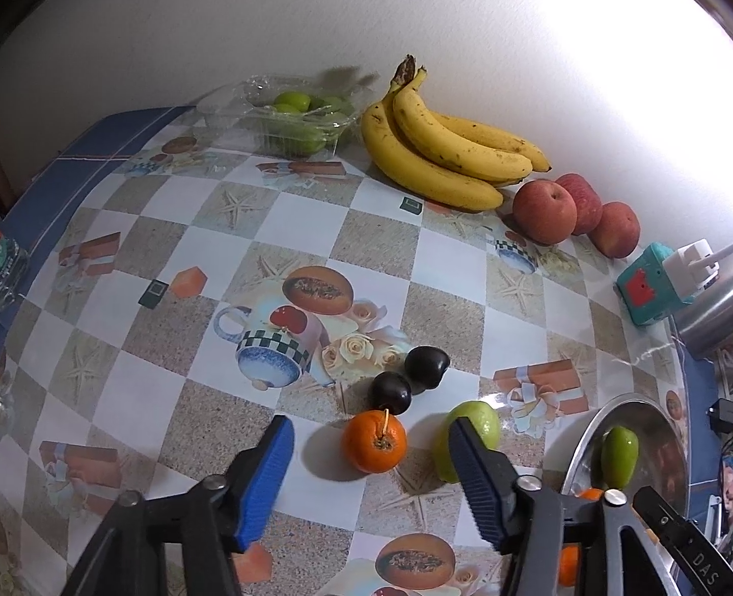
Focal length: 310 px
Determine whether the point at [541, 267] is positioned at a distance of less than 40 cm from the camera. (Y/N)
Y
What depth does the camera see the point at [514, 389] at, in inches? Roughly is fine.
8 in from the camera.
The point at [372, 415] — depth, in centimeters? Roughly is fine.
The depth is 16 cm.
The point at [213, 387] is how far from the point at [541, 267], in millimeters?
My estimate is 311 mm.
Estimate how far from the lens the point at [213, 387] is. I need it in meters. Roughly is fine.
I'd say 0.18 m.
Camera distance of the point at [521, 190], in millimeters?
About 294 mm.
